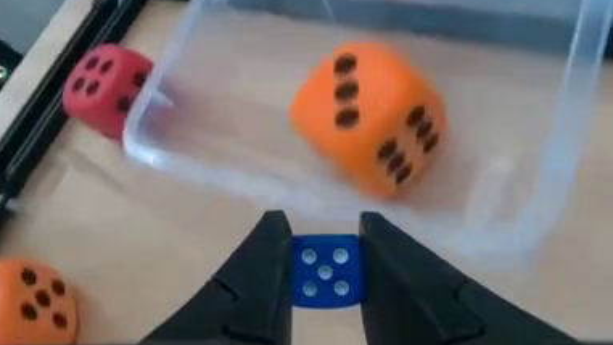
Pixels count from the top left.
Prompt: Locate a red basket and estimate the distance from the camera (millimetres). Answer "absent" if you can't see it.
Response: absent

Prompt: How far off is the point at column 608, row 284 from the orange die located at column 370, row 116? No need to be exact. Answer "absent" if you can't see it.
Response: Approx. 171 mm.

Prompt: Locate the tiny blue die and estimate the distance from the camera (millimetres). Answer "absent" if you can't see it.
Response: column 327, row 270, 98 mm

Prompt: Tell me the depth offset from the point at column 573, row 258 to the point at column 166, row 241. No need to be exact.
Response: Approx. 145 mm.

